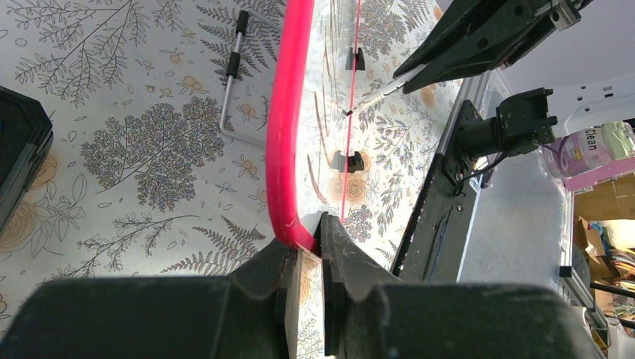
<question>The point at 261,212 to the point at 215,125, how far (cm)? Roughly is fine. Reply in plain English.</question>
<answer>Straight-line distance, the point at 261,212 to the point at 215,125: 10 cm.</answer>
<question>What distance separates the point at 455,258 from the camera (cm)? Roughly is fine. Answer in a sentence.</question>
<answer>The estimated depth of the point at 455,258 from the camera is 52 cm.</answer>
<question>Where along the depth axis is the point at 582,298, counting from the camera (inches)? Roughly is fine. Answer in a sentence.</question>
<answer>The depth of the point at 582,298 is 31 in.</answer>
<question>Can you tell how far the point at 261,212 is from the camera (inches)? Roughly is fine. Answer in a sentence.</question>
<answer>Measured from the camera, the point at 261,212 is 13 in away.</answer>
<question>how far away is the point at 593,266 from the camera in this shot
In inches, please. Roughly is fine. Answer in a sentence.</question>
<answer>The point at 593,266 lies at roughly 106 in from the camera.</answer>
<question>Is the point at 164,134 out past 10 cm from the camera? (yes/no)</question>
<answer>Yes.</answer>
